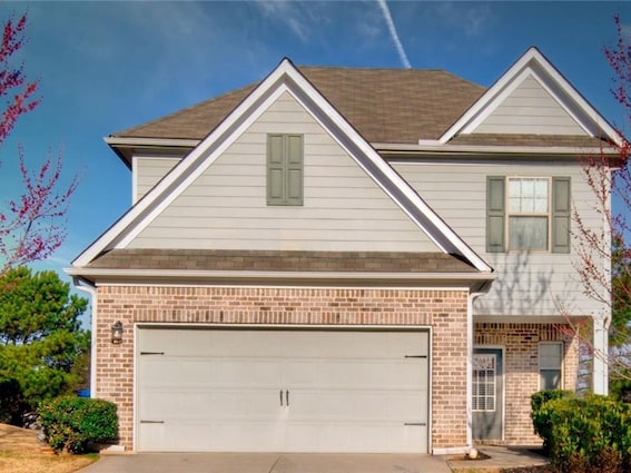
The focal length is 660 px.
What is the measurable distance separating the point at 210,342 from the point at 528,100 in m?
8.39

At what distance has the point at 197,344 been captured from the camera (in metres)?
11.3

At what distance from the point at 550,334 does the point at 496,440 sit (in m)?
2.64

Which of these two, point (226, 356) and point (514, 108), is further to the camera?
point (514, 108)

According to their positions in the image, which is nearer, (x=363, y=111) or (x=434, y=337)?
(x=434, y=337)

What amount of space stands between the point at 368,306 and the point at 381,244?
113 centimetres

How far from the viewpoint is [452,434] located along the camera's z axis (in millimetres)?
10892

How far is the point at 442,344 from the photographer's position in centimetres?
1109

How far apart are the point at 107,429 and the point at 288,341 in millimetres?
3214

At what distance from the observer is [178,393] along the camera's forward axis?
11176 millimetres

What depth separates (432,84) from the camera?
17.7m

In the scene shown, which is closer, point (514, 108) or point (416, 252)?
point (416, 252)

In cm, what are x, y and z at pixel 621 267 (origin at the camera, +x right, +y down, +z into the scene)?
(508, 52, 1085)

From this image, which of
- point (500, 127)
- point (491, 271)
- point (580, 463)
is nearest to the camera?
point (580, 463)

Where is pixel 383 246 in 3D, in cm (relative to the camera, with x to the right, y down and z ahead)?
(119, 17, 1151)

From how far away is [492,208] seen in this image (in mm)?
13706

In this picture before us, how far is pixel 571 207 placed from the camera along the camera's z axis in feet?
44.6

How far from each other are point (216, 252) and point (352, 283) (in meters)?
2.41

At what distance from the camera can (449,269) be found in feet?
36.2

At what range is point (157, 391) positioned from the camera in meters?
11.2

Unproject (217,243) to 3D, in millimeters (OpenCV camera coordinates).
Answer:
(-1709, 116, 11547)

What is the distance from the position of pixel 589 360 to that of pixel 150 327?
30.2 feet

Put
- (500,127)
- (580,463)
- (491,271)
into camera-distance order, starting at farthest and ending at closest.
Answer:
(500,127) > (491,271) > (580,463)
